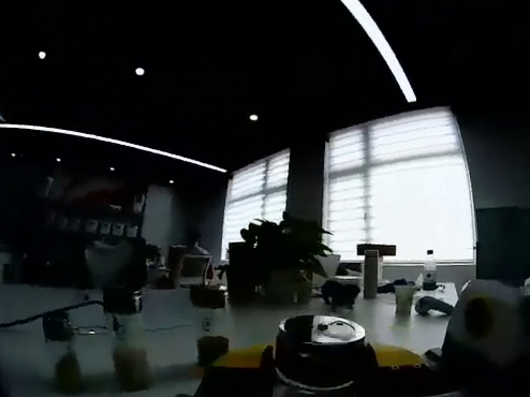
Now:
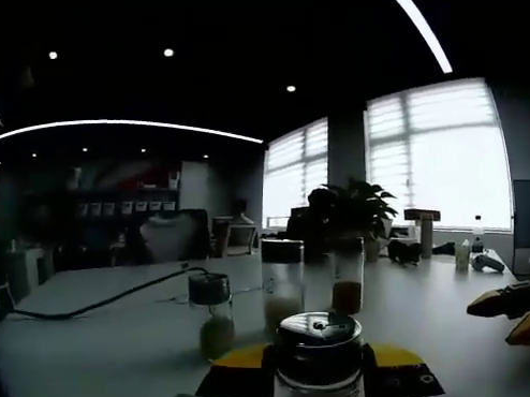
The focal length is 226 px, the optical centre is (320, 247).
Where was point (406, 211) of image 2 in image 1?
[358, 246]
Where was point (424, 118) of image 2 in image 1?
[386, 149]
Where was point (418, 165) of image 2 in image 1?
[377, 198]
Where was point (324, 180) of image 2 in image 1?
[281, 213]
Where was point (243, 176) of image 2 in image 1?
[205, 205]
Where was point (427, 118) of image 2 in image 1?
[389, 149]
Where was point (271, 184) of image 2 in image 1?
[232, 214]
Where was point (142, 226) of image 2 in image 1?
[86, 250]
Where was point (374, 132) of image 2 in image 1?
[335, 164]
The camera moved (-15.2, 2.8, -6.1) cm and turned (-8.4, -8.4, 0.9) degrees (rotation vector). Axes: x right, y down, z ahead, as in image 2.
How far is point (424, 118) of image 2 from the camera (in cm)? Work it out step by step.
In image 1: (386, 149)
Lens distortion: too large to triangulate
Depth by eye ≈ 211.0 cm
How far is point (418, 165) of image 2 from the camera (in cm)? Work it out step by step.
In image 1: (377, 198)
Lens distortion: too large to triangulate
Depth by eye ≈ 224.1 cm
